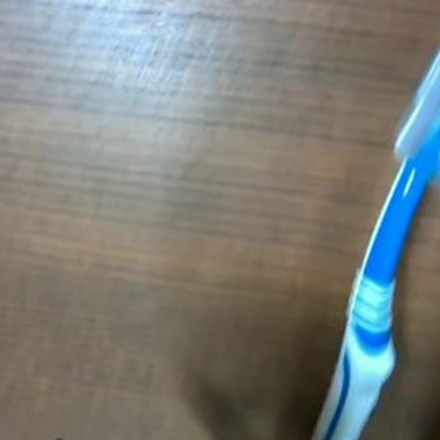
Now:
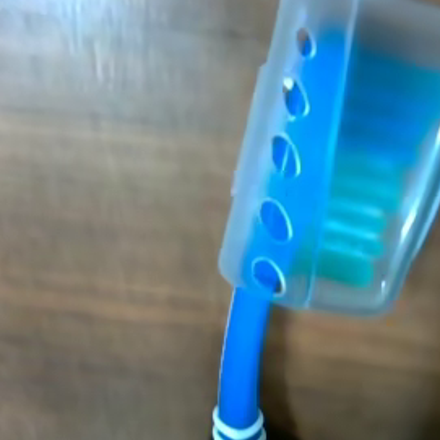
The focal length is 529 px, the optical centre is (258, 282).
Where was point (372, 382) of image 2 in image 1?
[409, 326]
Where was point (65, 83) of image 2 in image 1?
[199, 101]
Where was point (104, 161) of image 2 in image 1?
[220, 156]
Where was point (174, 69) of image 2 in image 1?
[275, 92]
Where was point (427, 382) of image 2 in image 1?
out of view
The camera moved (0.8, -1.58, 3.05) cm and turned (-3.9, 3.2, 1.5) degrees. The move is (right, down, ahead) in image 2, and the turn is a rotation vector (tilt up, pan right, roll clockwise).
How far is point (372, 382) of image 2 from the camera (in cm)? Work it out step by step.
Match in image 1: (409, 326)
Lens distortion: small
Without the rotation = (409, 326) rotated by (3.9, -3.2, -1.5) degrees = (378, 286)
Parallax in y = 286 - 382 = -96 px
Pixels from centre = 286 - 282 = 4 px
Depth = (focal length * move down - pixels from centre * move ahead) / parallax = (529 * (-1.58) - 4 * 3.05) / (-96) = (-835.82 - 12.2) / (-96) = -848.02 / (-96) = 8.8 cm
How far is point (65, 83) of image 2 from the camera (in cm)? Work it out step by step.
Match in image 1: (199, 101)
Lens distortion: small
Without the rotation = (199, 101) rotated by (3.9, -3.2, -1.5) degrees = (162, 60)
Parallax in x = 162 - 65 = 97 px
Pixels from centre = 162 - 258 = -96 px
Depth = (focal length * move right - pixels from centre * move ahead) / parallax = (529 * 0.8 - (-96) * 3.05) / 97 = (423.2 - (-292.8)) / 97 = 716 / 97 = 7.4 cm
